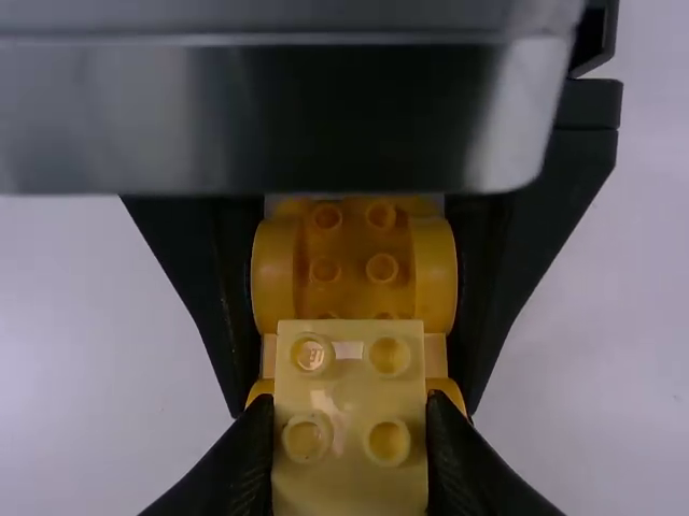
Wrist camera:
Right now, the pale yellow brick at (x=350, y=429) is 1.0 centimeters from the gripper tips.
